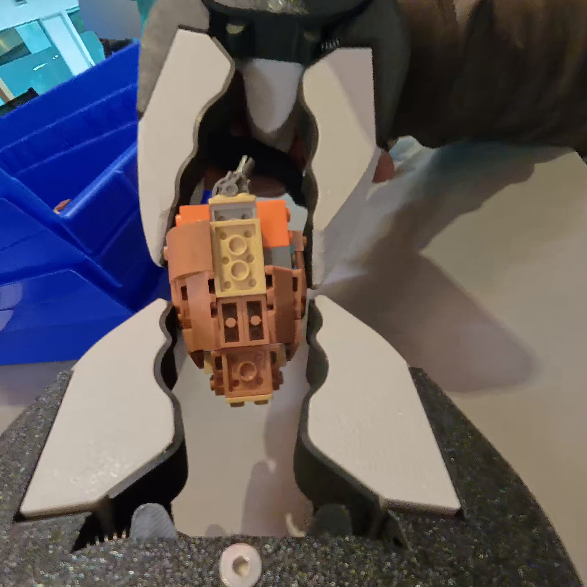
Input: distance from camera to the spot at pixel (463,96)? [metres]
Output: 0.274
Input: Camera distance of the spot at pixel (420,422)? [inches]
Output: 3.1
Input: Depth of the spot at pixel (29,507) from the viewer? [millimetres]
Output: 51
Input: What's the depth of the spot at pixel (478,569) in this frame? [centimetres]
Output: 5.4
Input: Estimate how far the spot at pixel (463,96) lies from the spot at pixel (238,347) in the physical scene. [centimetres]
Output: 25.9
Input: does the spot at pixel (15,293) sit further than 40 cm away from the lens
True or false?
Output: false
